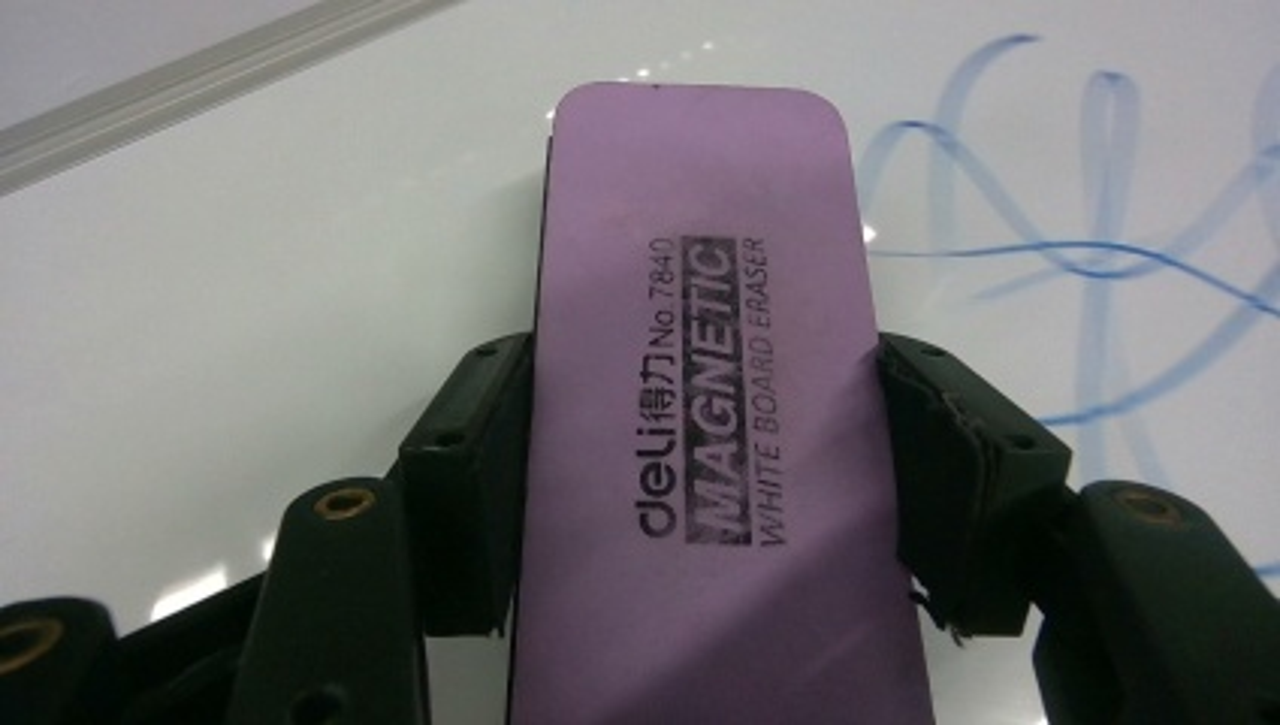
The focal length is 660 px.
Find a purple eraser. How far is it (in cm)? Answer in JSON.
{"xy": [716, 611], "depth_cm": 7.5}
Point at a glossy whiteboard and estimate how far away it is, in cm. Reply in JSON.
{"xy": [261, 273], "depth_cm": 13.7}
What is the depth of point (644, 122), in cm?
10.1
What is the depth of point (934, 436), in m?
0.074
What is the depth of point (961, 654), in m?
0.102
